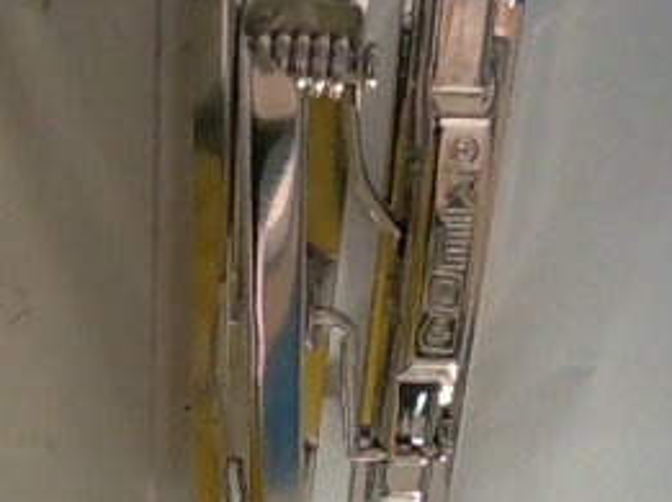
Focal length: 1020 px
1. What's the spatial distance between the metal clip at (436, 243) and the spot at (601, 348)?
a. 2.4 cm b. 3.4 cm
a. 2.4 cm
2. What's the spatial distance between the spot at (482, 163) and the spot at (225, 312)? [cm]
3.0 cm
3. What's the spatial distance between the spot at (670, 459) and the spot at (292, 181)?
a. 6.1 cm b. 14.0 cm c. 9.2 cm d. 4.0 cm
a. 6.1 cm
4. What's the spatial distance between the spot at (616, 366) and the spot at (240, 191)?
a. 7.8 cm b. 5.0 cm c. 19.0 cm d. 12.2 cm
b. 5.0 cm
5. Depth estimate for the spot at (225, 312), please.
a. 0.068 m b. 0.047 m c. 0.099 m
c. 0.099 m
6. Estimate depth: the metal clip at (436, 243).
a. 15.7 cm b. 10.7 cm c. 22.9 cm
b. 10.7 cm
